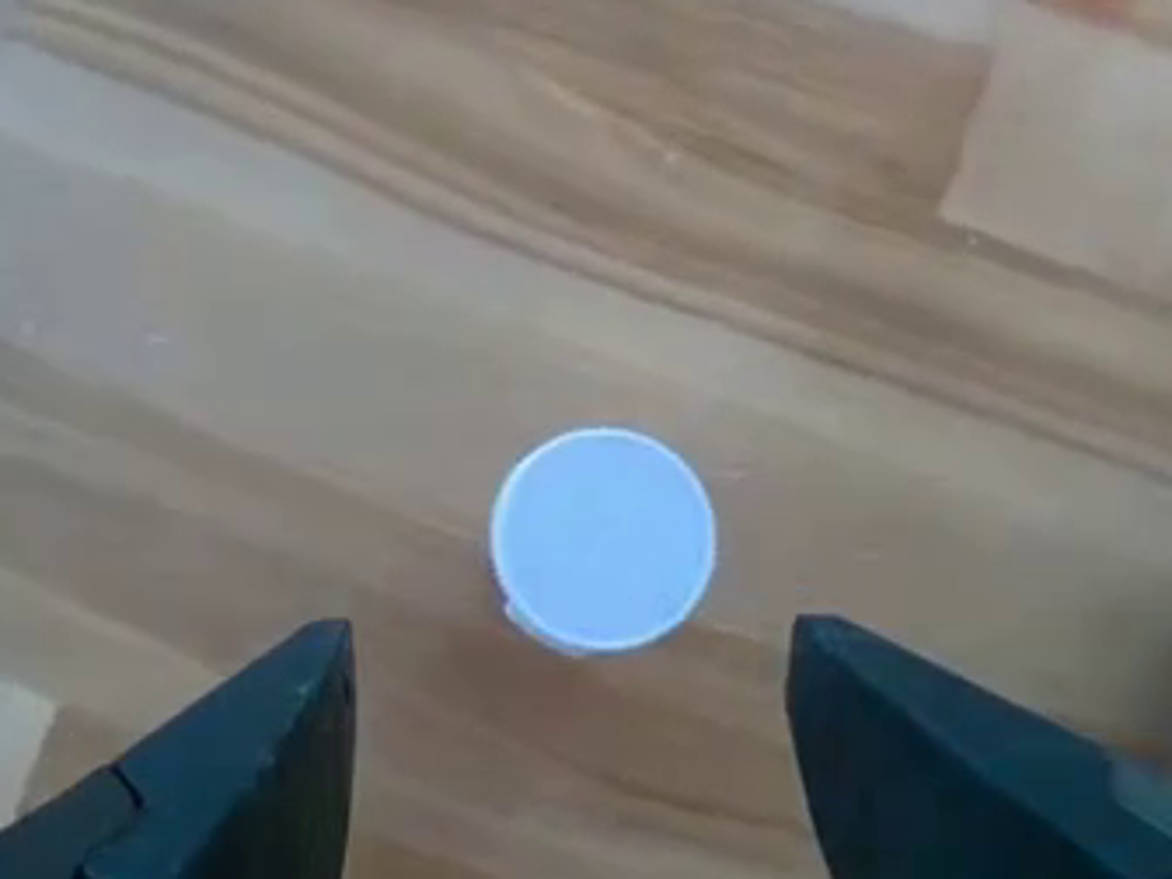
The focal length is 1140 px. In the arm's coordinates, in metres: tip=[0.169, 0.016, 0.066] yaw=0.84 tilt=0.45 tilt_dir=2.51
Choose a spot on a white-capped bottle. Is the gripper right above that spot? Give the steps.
White-capped bottle: at (605, 542)
Where the gripper would land: (582, 649)
Error right in the picture ≈ 0.003 m
Error up in the picture ≈ 0.012 m
Picture right, in the arm's axes = (cos(yaw), sin(yaw)) = (cos(0.84), sin(0.84)) = (0.667, 0.745)
Picture up, in the arm's axes = (-sin(yaw), cos(yaw)) = (-0.745, 0.667)
Move = error right × picture right + error up × picture up = 0.003 × (0.667, 0.745) + 0.012 × (-0.745, 0.667) = (-0.007, 0.010) m
Target = tip + move = (0.169, 0.016) + (-0.007, 0.010) = (0.162, 0.026) m
Distance to move = √((-0.007)² + 0.010²) = 0.012 m
Lined up (within 0.02 m)? 0.012 < 0.02, so yes
